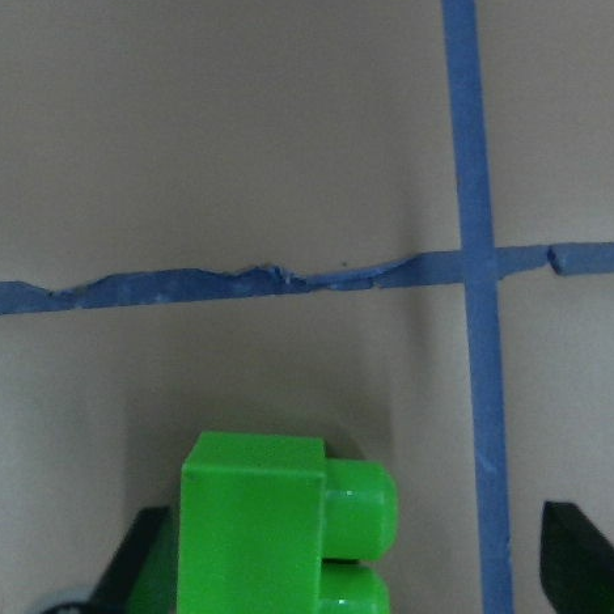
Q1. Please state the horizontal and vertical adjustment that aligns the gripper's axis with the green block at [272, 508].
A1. left by 2.1 centimeters, up by 0.5 centimeters

